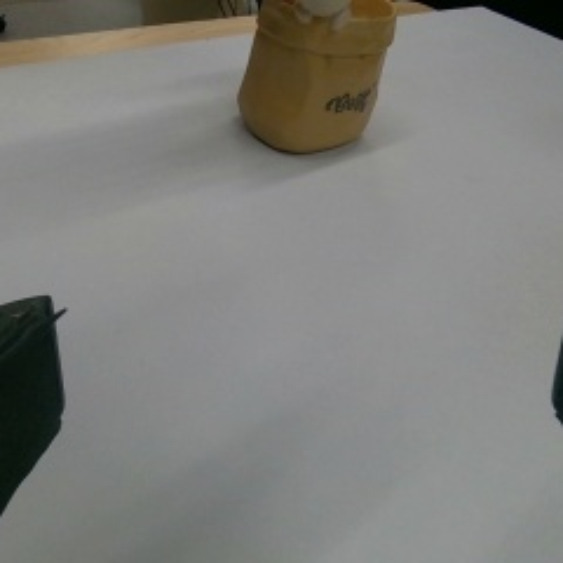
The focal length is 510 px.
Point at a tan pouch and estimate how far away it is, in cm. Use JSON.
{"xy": [313, 66], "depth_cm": 27.0}
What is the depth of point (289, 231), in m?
0.252
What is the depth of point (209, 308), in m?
0.208
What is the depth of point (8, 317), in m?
0.078
